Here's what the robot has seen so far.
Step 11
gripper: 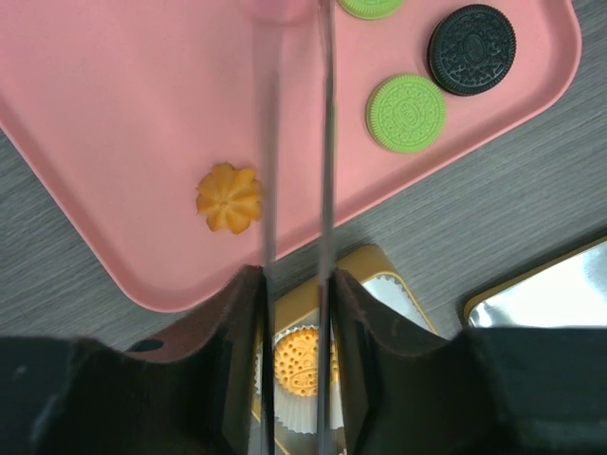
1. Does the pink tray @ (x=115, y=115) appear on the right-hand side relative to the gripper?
no
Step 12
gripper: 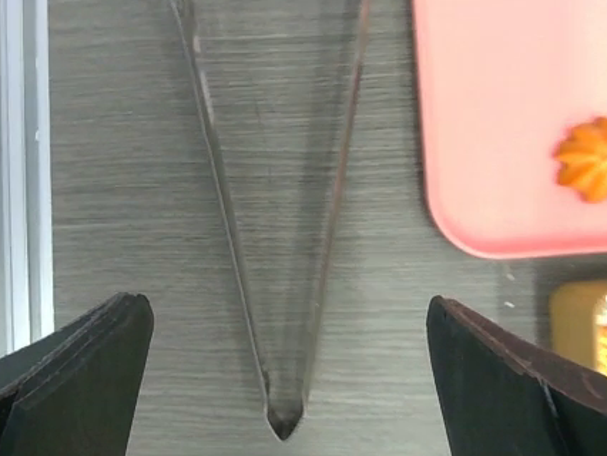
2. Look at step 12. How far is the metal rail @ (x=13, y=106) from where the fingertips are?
23.7 cm away.
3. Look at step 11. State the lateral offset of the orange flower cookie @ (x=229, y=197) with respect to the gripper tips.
Something like 4.0 cm to the left.
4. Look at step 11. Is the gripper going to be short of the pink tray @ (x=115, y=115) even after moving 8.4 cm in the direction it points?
yes
